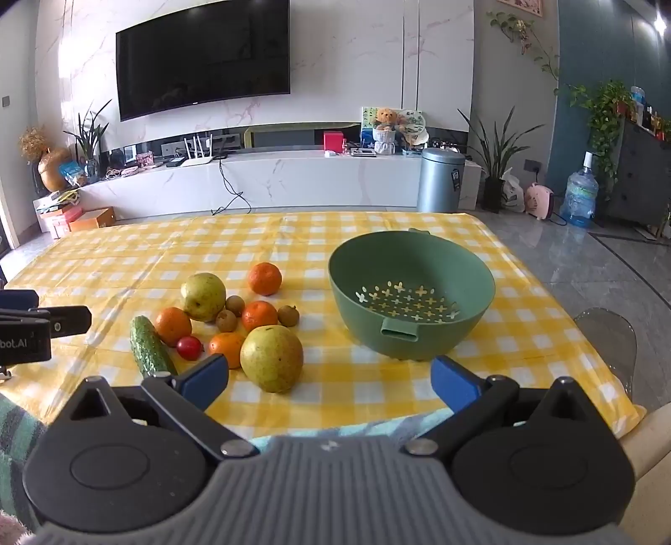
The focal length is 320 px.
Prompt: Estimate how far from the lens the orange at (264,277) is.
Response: approximately 17.0 inches

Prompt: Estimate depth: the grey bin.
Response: approximately 61.1 inches

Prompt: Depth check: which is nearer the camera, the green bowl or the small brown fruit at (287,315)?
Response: the small brown fruit

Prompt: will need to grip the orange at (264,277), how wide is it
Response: approximately 1.9 inches

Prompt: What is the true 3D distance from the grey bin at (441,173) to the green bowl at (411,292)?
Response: approximately 52.9 inches

